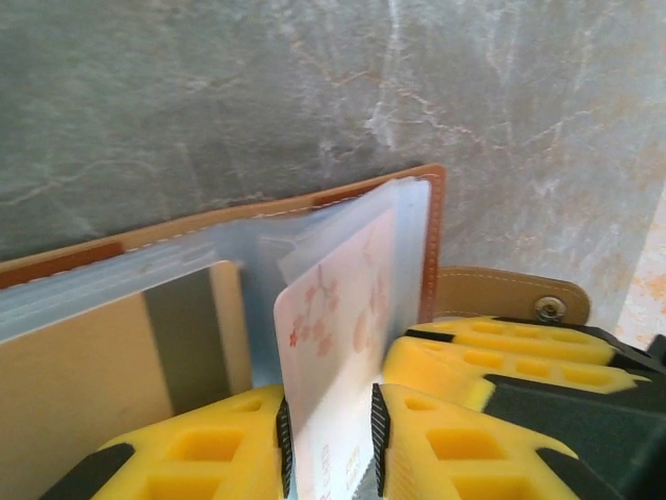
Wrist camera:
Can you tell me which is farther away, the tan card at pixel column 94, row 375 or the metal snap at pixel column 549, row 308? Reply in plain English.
The more distant is the metal snap.

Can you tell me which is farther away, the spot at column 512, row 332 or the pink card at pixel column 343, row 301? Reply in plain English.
The more distant is the spot at column 512, row 332.

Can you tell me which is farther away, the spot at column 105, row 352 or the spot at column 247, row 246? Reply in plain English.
The more distant is the spot at column 247, row 246.

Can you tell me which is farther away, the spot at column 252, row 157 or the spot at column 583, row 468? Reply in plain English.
The more distant is the spot at column 252, row 157.

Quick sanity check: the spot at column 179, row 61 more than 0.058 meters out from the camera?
Yes.

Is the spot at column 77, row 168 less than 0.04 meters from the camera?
No.

